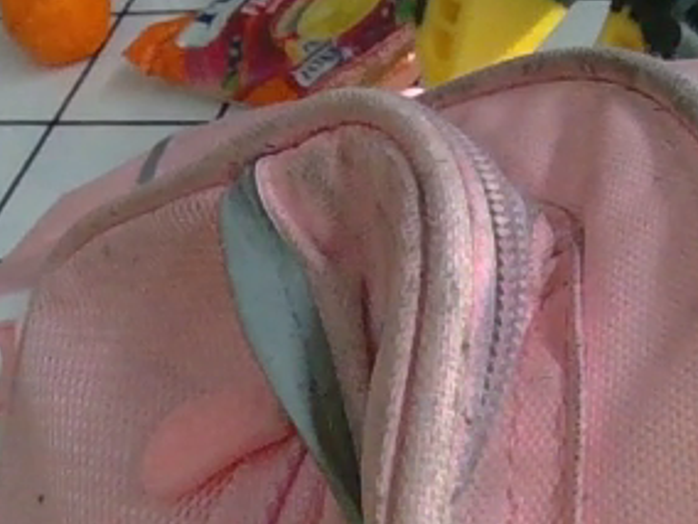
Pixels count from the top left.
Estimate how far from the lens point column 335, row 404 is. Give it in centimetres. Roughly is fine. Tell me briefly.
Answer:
The depth is 11 centimeters.
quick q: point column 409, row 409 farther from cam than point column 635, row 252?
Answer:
no
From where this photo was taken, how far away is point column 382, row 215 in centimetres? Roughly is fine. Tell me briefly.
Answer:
About 10 centimeters.
